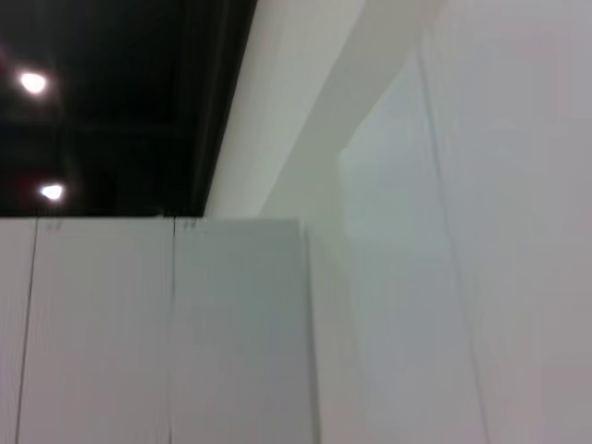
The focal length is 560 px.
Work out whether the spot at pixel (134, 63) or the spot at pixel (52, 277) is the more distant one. spot at pixel (134, 63)
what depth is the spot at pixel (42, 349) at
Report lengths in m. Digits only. 1.36
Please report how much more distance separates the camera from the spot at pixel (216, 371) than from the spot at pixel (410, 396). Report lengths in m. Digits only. 0.51
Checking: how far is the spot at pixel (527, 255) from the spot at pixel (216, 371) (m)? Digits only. 0.96
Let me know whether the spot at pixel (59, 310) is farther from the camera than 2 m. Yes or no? No.
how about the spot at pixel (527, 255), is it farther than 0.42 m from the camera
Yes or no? Yes.
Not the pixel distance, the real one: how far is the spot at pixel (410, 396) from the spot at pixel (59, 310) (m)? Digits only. 0.92
